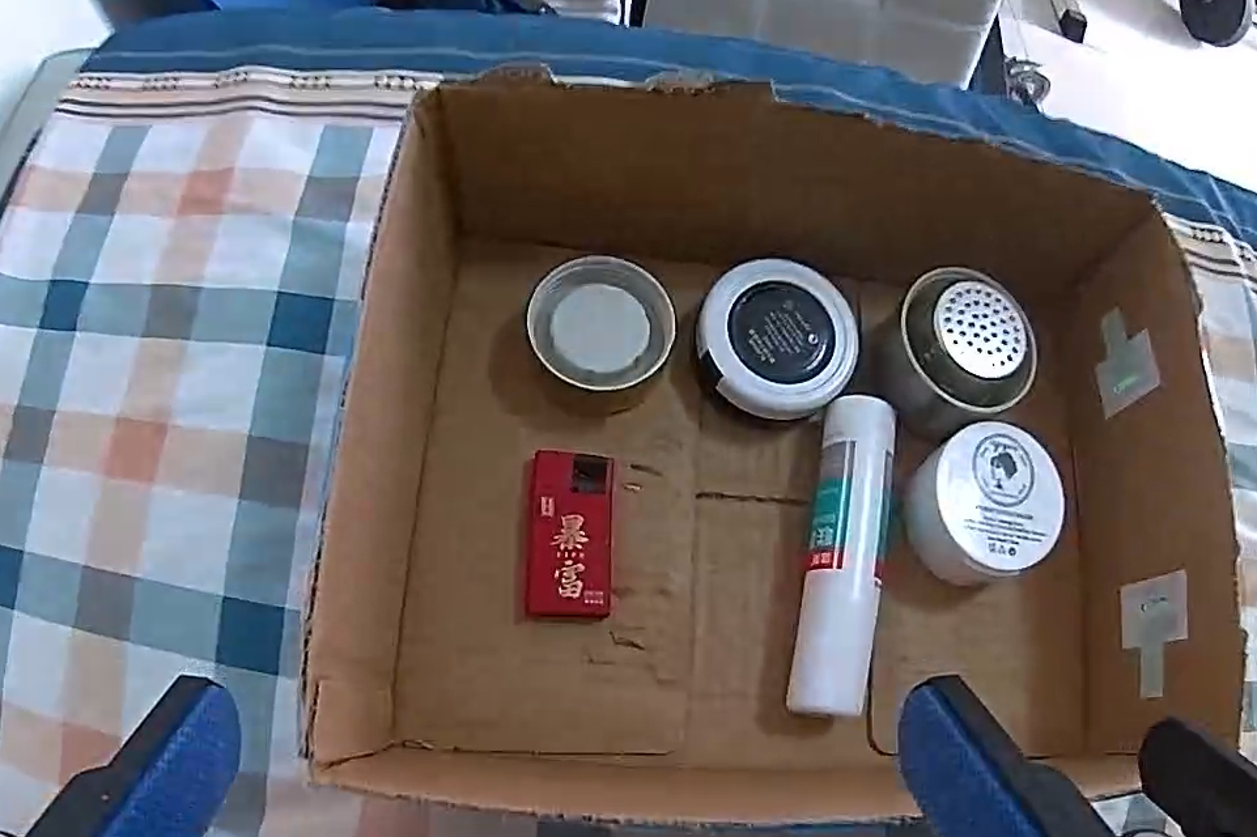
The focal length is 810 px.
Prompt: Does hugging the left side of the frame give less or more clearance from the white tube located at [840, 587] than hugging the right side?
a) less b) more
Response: b)

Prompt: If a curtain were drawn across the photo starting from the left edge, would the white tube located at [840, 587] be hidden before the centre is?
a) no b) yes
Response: a)

